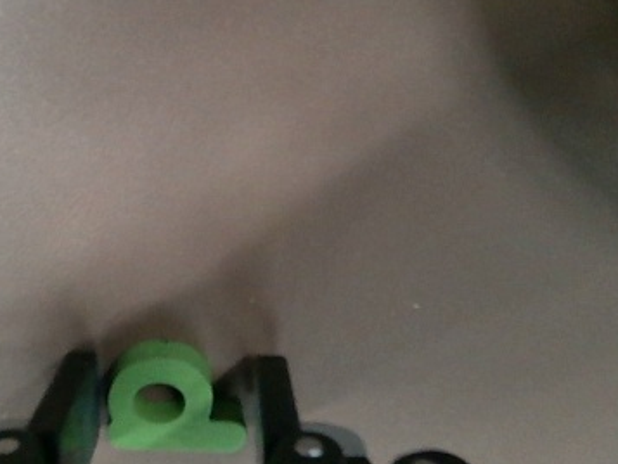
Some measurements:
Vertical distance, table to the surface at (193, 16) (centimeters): 0
